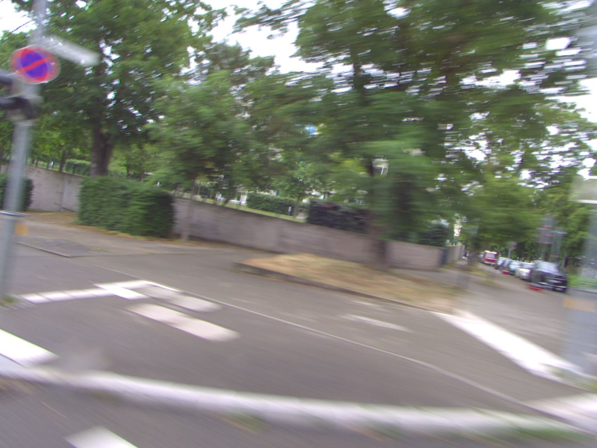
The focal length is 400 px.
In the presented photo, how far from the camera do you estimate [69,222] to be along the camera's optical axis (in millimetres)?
16565

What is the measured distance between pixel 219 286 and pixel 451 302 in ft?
16.9

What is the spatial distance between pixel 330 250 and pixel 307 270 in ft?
14.9

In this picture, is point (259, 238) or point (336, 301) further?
point (259, 238)

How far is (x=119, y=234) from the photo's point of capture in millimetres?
14404

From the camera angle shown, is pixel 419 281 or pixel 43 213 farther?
pixel 43 213

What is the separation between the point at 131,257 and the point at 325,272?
463cm

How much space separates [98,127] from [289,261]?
11.1 metres

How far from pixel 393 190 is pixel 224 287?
408 cm

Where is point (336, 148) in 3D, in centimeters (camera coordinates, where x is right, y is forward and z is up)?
(100, 1063, 193)

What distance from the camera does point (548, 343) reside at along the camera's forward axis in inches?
260

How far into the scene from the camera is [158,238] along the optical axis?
14344mm

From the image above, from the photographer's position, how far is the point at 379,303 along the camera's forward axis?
7847 mm

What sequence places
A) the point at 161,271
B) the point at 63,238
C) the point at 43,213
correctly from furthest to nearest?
1. the point at 43,213
2. the point at 63,238
3. the point at 161,271

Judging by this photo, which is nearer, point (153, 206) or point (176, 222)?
point (153, 206)

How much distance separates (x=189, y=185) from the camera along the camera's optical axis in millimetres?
13272

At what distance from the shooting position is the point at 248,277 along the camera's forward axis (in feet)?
29.5

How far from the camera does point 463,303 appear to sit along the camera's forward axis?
8913mm

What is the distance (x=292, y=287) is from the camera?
27.6 feet

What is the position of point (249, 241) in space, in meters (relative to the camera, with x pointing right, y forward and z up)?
(-1.90, 15.67, -0.66)

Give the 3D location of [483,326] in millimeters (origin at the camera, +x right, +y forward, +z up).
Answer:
(3340, 7122, -1772)

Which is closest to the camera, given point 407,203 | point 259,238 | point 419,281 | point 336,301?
point 336,301

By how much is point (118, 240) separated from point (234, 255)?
12.2 ft
